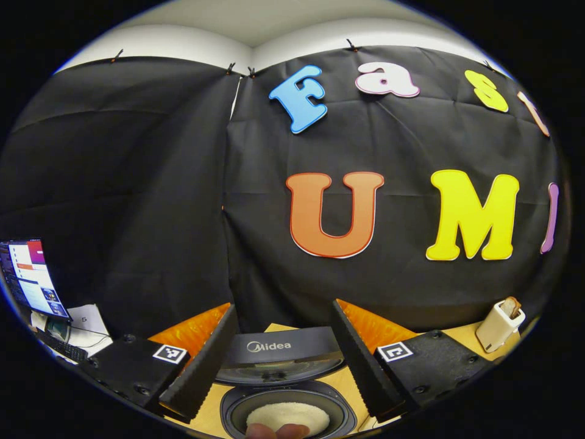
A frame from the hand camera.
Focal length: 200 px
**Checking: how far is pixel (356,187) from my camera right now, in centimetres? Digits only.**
56.1

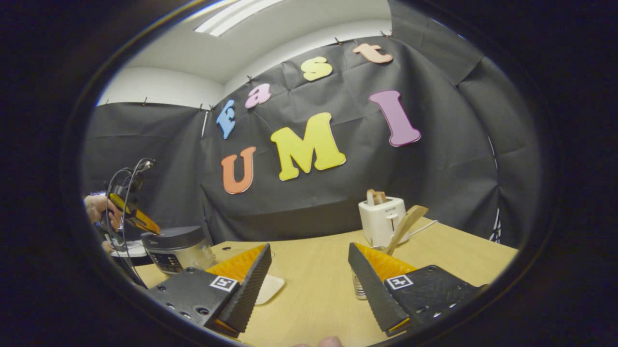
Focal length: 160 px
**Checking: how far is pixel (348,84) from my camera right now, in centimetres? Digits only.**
67.3

